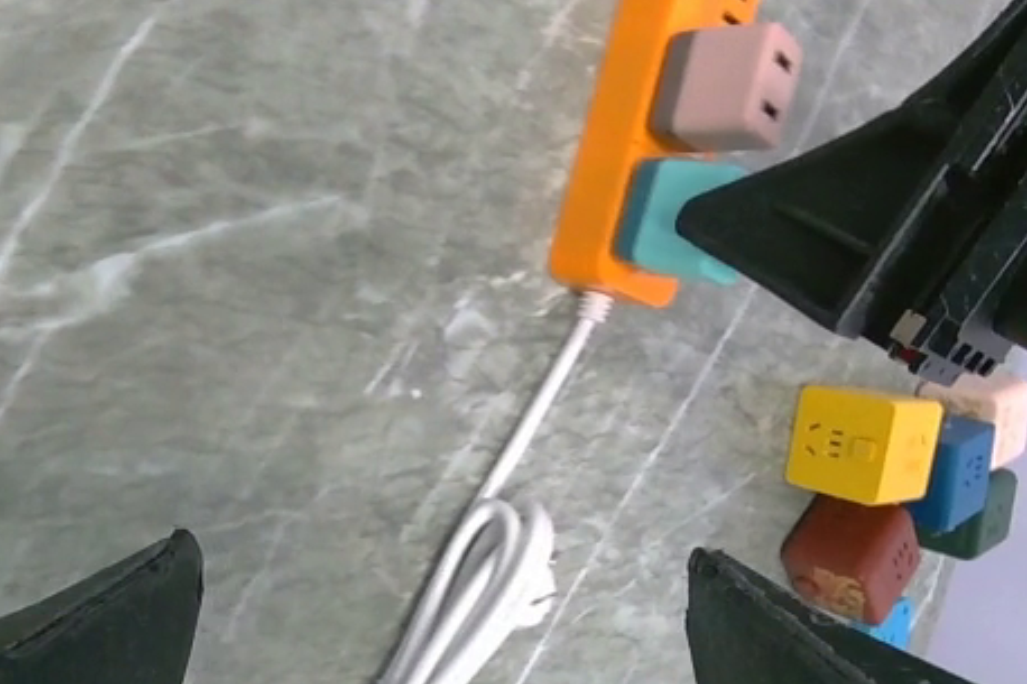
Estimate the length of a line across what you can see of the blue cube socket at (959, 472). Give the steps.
Physical size ~ 7.5 cm
Edges: (936, 529), (981, 421)
Size in the image = sqrt((981 - 936)**2 + (529 - 421)**2) = 117 px
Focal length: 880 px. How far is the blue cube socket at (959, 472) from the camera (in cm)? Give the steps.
Distance = focal length * physical size / size in the image = 880 * 7.5 / 117 = 56.4 cm
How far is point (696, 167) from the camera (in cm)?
33.4
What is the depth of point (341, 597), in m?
0.340
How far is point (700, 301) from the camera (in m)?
0.438
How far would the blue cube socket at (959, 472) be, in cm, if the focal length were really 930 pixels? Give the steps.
Distance = focal length * physical size / size in the image = 930 * 7.5 / 117 = 59.6 cm
